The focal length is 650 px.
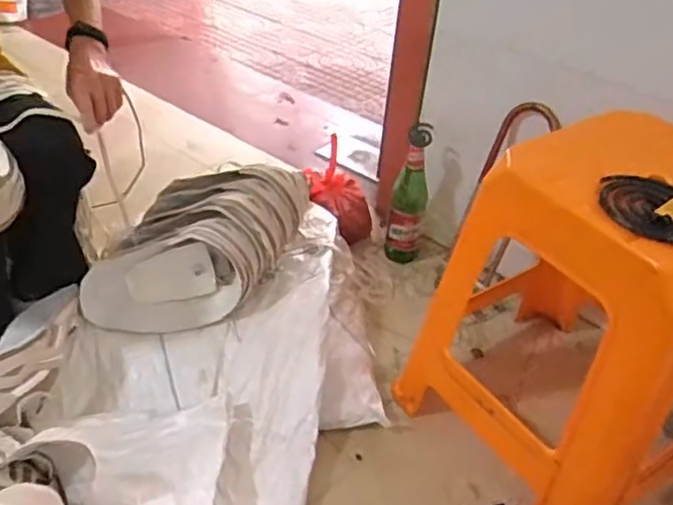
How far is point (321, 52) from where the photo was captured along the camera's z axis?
2.374 meters

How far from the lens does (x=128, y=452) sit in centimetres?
90.5

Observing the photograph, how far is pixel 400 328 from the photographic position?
1.235m

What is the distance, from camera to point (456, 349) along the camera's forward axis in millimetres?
1216

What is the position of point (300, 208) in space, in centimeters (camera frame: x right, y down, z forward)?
(-6.6, -8.1, 118.5)

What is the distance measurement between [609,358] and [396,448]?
40.3cm

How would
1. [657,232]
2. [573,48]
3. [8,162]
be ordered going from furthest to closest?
[573,48]
[8,162]
[657,232]

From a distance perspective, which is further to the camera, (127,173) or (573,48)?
(127,173)

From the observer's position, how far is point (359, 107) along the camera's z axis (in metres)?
2.020

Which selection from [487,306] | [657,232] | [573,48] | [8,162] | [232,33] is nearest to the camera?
[657,232]

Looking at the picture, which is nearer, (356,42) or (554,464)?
(554,464)

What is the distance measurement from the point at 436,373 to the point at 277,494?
0.973 ft

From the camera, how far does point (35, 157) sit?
0.944 m

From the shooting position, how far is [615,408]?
0.782 metres

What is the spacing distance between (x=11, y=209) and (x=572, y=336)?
1009 millimetres

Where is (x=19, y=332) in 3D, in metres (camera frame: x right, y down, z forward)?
(-0.546, 0.138, 1.091)

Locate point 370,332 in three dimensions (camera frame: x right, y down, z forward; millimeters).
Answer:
(64, 152, 1239)

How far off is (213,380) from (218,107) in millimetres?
1201

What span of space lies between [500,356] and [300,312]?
39.5 centimetres

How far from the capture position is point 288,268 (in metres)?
1.196

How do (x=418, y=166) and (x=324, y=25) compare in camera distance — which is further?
(x=324, y=25)

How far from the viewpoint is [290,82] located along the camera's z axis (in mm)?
2182

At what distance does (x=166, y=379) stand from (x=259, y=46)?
1.667 m
